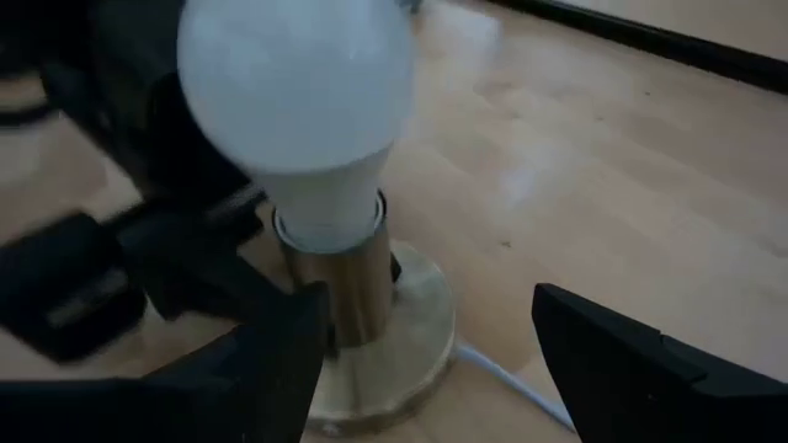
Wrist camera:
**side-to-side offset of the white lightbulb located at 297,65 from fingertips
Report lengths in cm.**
It comes to 3.1 centimeters left.

